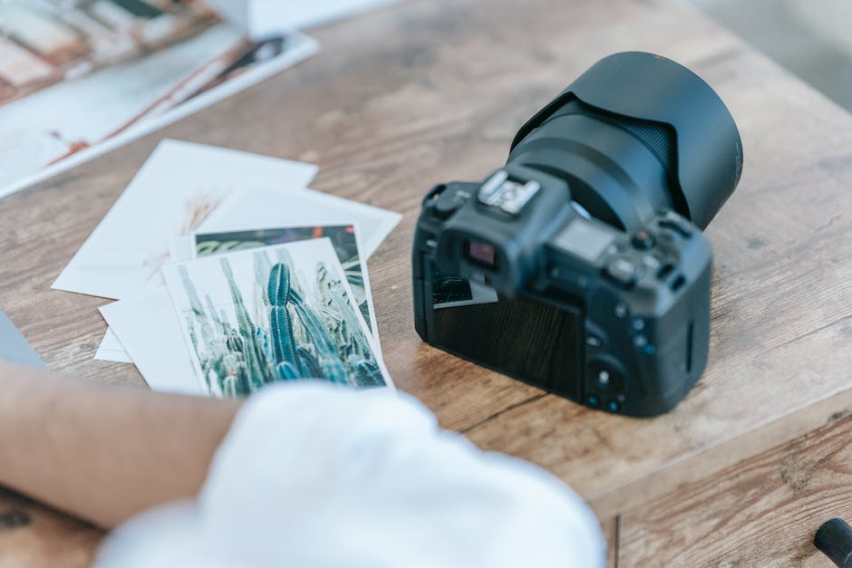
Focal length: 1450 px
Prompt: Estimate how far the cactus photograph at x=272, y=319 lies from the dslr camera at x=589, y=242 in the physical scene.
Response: My estimate is 17.5 centimeters.

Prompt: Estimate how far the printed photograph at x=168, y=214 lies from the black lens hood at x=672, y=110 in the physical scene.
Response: My estimate is 27.9 centimeters.

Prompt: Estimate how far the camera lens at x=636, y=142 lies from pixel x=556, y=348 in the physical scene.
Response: My estimate is 10.2 centimeters.

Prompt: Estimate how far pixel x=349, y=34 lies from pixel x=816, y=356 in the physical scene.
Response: My estimate is 38.9 centimeters.

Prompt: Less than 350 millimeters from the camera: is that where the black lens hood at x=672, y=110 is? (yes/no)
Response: No.

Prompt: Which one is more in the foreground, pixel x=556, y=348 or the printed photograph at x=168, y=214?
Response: Pixel x=556, y=348 is nearer.

